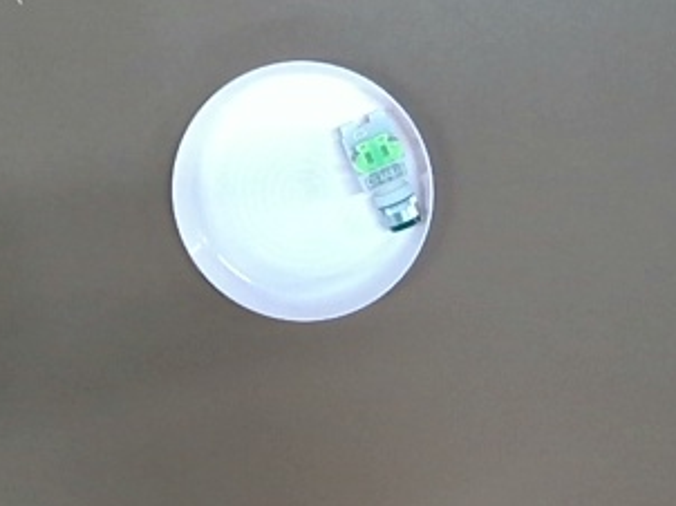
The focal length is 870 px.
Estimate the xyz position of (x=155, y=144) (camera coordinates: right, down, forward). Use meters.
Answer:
(-0.130, -0.076, 0.629)

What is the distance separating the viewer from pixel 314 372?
0.665 meters

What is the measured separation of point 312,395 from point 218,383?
0.073 metres

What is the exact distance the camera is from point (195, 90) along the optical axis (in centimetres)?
62.1

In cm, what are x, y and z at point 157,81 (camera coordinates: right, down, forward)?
(-12.6, -11.9, 62.0)

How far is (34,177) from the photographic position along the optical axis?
634mm

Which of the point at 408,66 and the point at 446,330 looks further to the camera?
the point at 446,330

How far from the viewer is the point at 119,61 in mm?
617

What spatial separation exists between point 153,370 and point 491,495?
288mm

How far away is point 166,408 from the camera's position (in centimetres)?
67.2

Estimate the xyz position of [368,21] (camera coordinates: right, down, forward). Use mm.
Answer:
(21, -159, 611)

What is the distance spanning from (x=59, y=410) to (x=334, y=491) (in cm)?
22.6

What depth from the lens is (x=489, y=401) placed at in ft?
2.199

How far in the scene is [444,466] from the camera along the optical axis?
682 millimetres

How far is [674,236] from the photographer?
64.2 centimetres

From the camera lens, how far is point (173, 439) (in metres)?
0.677

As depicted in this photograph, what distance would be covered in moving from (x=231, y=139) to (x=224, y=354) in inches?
6.40

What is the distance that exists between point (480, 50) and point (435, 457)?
0.312 meters

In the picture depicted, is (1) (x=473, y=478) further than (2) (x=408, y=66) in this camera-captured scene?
Yes

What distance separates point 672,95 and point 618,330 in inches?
6.98

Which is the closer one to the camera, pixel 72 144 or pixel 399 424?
pixel 72 144
